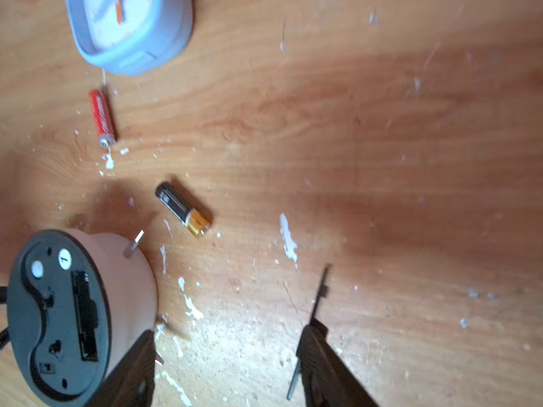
Prompt: the depth at the surface at (123, 312)?
Options: 6.1 inches | 10.6 inches
Response: 6.1 inches

Prompt: Given 3 inches, is the surface at (499, 34) nearer the camera than that?
Options: Yes | No
Response: No

Prompt: How far from the surface at (123, 312) is the surface at (499, 34)?
Options: 5.1 inches | 9.8 inches
Response: 9.8 inches

Prompt: Find the difference in distance from the camera, the surface at (209, 245) versus the surface at (486, 313).
Options: 1.7 inches | 0.9 inches | 2.9 inches
Response: 1.7 inches

